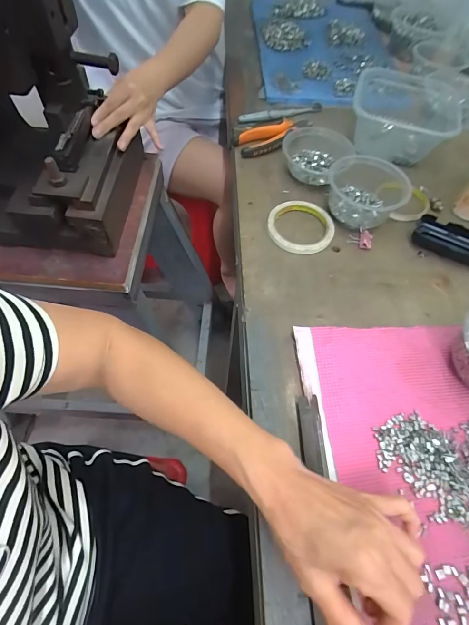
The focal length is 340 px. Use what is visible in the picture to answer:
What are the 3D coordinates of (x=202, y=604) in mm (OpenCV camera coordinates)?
(-45, 414, 484)

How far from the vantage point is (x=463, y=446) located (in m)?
0.353

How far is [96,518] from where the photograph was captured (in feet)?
1.502

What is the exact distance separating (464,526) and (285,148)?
0.556 m

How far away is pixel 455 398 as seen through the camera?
1.251 ft

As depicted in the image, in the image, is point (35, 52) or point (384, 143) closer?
point (35, 52)

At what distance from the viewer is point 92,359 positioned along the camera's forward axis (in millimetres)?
308

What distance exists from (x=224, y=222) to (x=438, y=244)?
49.3 cm

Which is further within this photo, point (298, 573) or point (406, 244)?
point (406, 244)

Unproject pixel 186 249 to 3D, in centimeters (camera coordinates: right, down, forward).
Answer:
(-11.4, -15.1, 81.2)

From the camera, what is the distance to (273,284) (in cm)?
46.0

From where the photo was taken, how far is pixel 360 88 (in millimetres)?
608

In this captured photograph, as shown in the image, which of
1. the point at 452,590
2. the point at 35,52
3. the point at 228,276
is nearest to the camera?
the point at 452,590

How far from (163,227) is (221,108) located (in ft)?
1.328

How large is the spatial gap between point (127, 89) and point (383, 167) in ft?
1.328

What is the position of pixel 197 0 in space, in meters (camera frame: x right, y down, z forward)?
(-0.065, -0.555, 0.607)

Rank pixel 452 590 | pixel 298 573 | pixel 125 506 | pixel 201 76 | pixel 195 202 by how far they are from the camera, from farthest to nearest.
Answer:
1. pixel 195 202
2. pixel 201 76
3. pixel 125 506
4. pixel 452 590
5. pixel 298 573

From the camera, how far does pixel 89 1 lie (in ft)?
2.120

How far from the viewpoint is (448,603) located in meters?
0.285

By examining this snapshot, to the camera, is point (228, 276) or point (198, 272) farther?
point (228, 276)

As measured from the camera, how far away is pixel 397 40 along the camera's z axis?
79.7cm

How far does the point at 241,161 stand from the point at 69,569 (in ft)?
1.967

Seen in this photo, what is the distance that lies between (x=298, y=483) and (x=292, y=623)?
0.127 m
